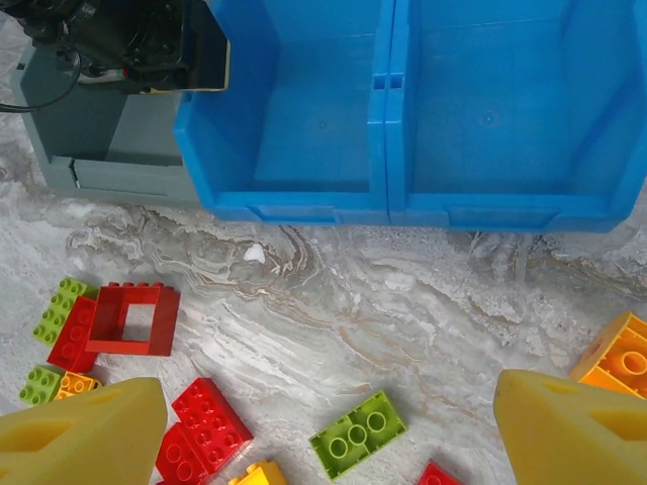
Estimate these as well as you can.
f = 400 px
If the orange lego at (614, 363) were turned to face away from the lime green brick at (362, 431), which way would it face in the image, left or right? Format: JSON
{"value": "right"}
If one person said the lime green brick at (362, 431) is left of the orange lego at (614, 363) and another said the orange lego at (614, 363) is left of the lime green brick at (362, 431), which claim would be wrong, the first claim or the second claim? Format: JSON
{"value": "the second claim"}
